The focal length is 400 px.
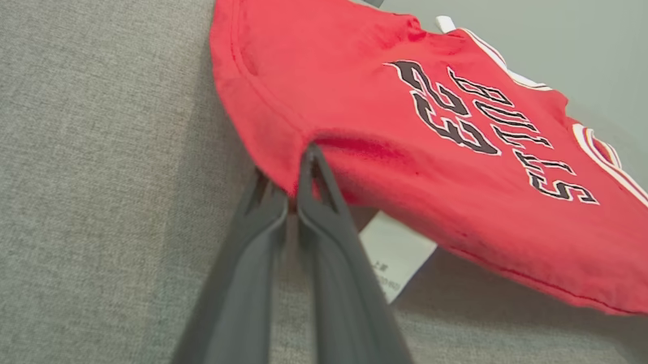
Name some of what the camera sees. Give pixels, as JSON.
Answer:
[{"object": "garment", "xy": [490, 178]}]

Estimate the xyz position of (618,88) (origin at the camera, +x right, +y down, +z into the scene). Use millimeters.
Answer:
(654, -210, 927)

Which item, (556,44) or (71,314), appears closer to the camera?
(71,314)

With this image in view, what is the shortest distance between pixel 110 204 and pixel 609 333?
285mm

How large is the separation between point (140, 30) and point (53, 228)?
4.82 inches

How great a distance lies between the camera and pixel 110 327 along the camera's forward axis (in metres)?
0.127

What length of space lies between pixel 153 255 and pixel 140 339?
0.028m

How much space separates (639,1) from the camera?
76.1 cm

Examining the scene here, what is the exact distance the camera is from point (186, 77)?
198 mm

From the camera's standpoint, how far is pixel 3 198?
0.413 ft

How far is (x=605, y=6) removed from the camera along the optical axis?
2.523ft

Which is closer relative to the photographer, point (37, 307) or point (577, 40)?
point (37, 307)

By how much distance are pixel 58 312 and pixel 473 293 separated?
0.621ft

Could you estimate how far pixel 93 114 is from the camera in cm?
15.9

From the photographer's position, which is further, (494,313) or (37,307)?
(494,313)

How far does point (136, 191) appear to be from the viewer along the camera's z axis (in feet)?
0.501

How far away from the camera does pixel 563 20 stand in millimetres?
788

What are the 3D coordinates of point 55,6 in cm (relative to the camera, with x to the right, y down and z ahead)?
(-13.8, -9.0, 18.0)
